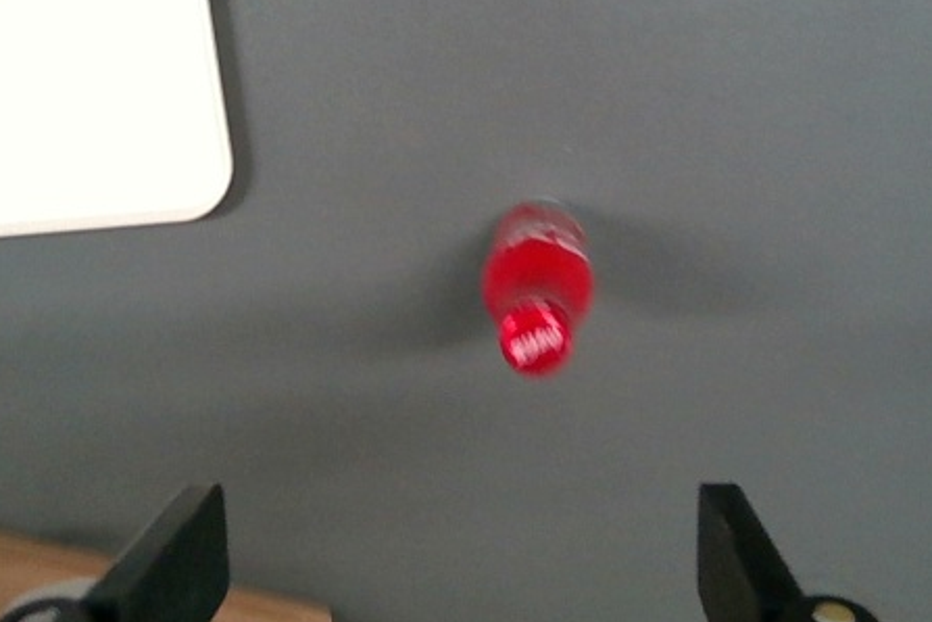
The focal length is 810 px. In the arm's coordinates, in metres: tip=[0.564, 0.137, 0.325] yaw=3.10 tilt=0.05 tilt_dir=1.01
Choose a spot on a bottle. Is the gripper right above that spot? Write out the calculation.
Bottle: at (536, 284)
Going straight down, the gripper lands at: (495, 264)
Error right in the picture ≈ 0.018 m
Error up in the picture ≈ -0.001 m
Picture right, in the arm's axes = (cos(yaw), sin(yaw)) = (cos(3.10), sin(3.10)) = (-0.999, 0.042)
Picture up, in the arm's axes = (-sin(yaw), cos(yaw)) = (-0.042, -0.999)
Move = error right × picture right + error up × picture up = 0.018 × (-0.999, 0.042) + (-0.001) × (-0.042, -0.999) = (-0.018, 0.002) m
New position = tip + move = (0.564, 0.137) + (-0.018, 0.002) = (0.546, 0.139) m
Length of the move = √((-0.018)² + 0.002²) = 0.018 m
Lined up (within 0.02 m)? 0.018 < 0.02, so yes
